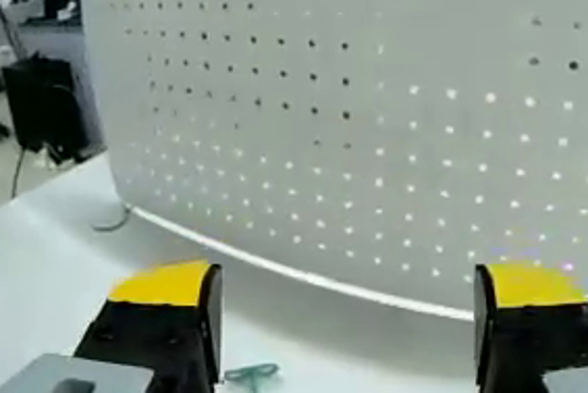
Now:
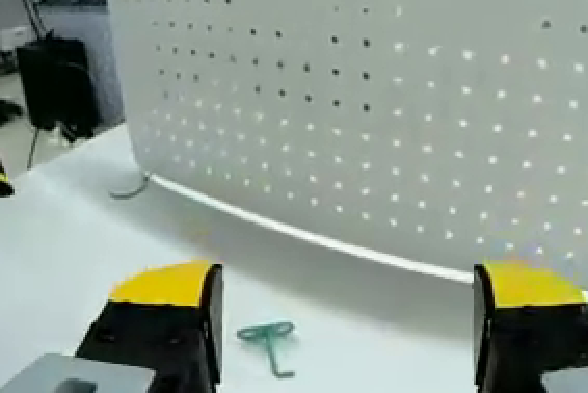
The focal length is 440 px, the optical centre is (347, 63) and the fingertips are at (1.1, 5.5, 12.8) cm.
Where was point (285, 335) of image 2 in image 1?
[270, 376]
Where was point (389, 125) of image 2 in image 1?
[371, 165]
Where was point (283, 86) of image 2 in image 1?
[262, 123]
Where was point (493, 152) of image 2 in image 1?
[479, 192]
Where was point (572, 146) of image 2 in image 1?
[561, 184]
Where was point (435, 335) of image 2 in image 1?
[427, 375]
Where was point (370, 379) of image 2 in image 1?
out of view
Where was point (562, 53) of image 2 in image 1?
[550, 90]
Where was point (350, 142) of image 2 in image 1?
[331, 181]
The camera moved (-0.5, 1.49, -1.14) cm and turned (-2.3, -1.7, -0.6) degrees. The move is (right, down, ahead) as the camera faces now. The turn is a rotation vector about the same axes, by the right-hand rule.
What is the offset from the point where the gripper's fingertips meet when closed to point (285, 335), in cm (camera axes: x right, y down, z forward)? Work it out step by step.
In image 1: (270, 376)
Lens distortion: too large to triangulate
Depth ≈ 29.1 cm
Right of the camera ≈ -4.8 cm
Down from the camera ≈ 21.0 cm
From the fingertips = (right, down, depth) - fingertips = (-4.8, 21.0, 29.1) - (1.1, 5.5, 12.8) = (-5.9, 15.5, 16.3) cm
Between the fingers? no
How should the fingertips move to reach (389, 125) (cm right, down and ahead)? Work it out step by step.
In image 1: (371, 165)
Lens distortion: small
With the camera's turn undone = (371, 165) rotated by (2.3, 1.7, 0.6) degrees = (383, 147)
Parallax in y = 147 - 125 = 22 px
Pixels from centre = 147 - 63 = 84 px
Depth = (focal length * move down - pixels from centre * move ahead) / parallax = (440 * 1.49 - 84 * (-1.14)) / 22 = (655.6 - (-95.76)) / 22 = 751.36 / 22 = 34.2 cm
Right of the camera = (x - centre x) * depth / focal length = (389 - 347) * 34.2 / 440 = 3.3 cm
Down from the camera = (y - centre y) * depth / focal length = (125 - 63) * 34.2 / 440 = 4.8 cm
From the fingertips = (right, down, depth) - fingertips = (3.3, 4.8, 34.2) - (1.1, 5.5, 12.8) = (2.2, -0.7, 21.4) cm
Between the fingers? no
